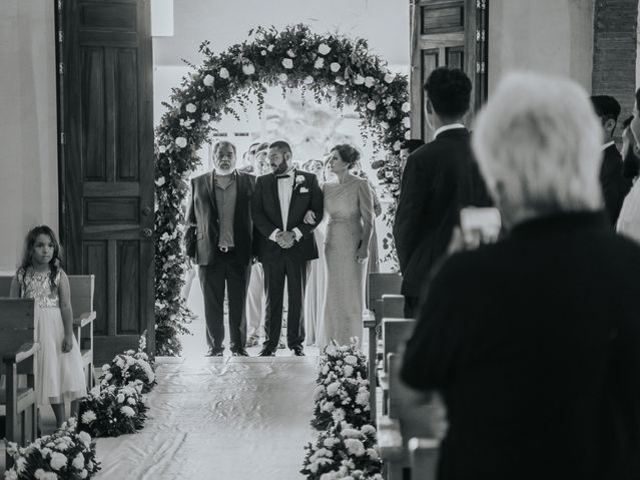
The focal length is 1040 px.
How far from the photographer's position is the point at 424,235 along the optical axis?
4476 mm

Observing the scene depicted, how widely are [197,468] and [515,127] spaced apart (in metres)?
4.32

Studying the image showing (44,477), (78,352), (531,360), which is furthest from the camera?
(78,352)

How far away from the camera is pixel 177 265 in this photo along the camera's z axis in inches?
369

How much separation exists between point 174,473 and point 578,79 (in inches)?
186

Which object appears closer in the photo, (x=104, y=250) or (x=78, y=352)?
(x=78, y=352)

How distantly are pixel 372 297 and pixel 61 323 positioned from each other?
1.94m

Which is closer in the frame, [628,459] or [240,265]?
[628,459]

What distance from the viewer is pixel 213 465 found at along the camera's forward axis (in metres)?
5.76

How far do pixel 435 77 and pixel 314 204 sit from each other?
510 cm

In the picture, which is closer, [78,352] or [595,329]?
[595,329]

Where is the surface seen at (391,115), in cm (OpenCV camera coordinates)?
(66, -115, 969)

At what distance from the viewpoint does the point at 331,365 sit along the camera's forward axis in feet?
23.1

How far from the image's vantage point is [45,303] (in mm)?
6376

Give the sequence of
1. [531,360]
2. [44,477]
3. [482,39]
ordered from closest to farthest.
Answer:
[531,360], [44,477], [482,39]

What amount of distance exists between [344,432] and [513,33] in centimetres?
477

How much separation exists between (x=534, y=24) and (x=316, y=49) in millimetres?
2130

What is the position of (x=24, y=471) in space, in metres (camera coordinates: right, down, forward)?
(-1.37, 1.07, 4.84)

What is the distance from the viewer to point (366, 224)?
905 cm

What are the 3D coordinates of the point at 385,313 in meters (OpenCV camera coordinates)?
(0.33, 0.37, 5.30)

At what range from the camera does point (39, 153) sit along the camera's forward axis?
8.56 metres

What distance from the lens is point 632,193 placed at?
12.0 ft

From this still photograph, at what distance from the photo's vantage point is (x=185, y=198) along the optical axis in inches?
380
